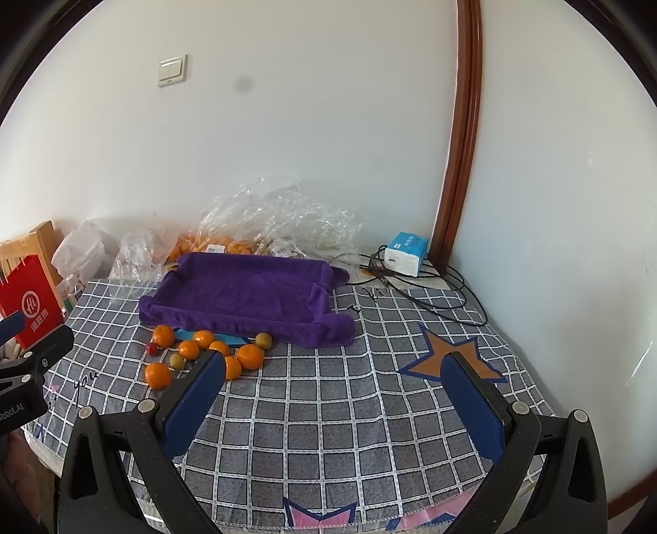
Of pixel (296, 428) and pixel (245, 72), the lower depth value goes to pixel (296, 428).
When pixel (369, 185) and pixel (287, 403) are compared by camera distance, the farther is pixel (369, 185).
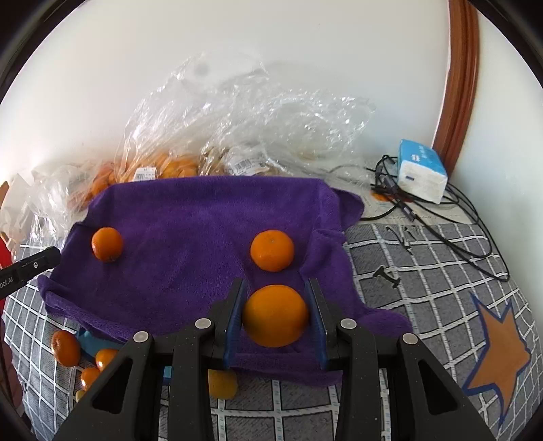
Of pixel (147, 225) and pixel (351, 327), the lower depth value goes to pixel (351, 327).
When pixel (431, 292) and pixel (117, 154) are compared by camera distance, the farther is pixel (117, 154).
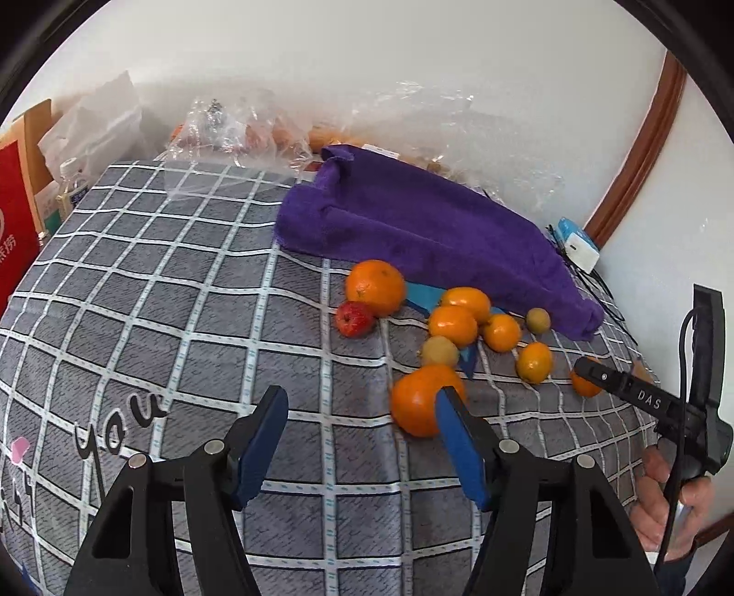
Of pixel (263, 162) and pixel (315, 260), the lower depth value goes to pixel (315, 260).
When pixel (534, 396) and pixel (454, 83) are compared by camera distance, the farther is pixel (454, 83).
